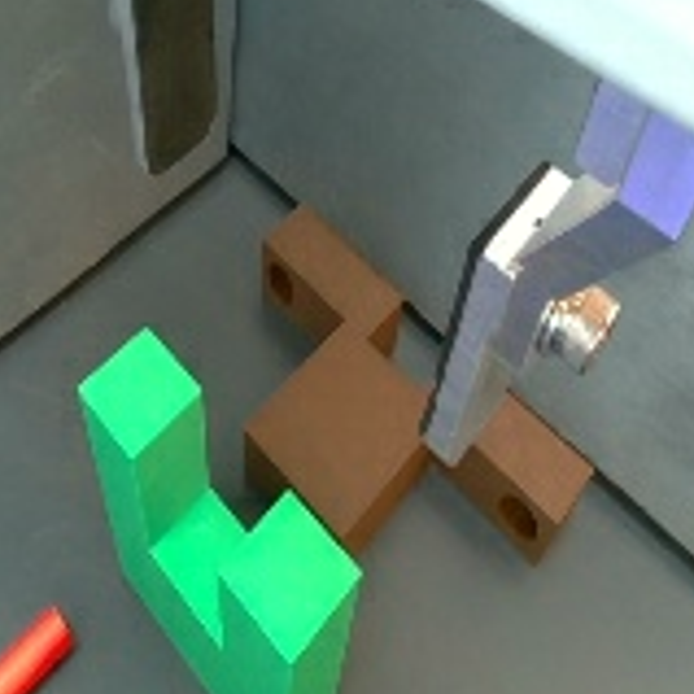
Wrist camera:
- Any idea how far point 377,530 is from point 351,32? Measure in inches. Use a full sentence.
- The distance from point 377,530 to point 351,32 is 7.2 inches.
- Any idea how far point 6,106 is from point 521,560? Measure in inches. Use a full sentence.
- The distance from point 6,106 to point 521,560 is 12.1 inches.
- Any idea how far point 85,37 is from point 552,569? Measure in inches. Use a full sentence.
- The distance from point 85,37 to point 552,569 is 12.5 inches.
- Is point 521,560 at less than 20 inches from the camera? Write 1 for yes and 0 for no.
- 1
